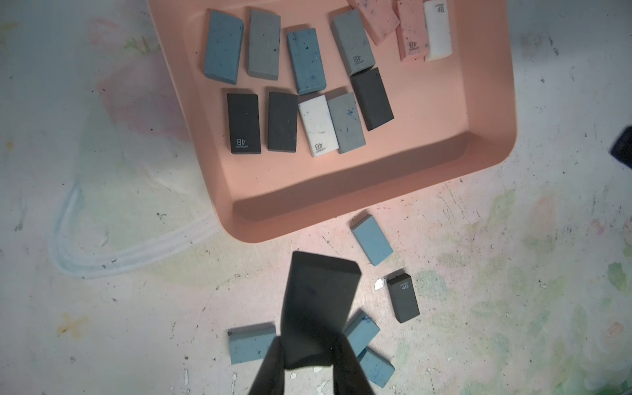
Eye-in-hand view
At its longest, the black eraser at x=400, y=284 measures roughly 5 cm.
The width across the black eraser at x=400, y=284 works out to 3 cm.
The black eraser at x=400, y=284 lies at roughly 24 cm from the camera.
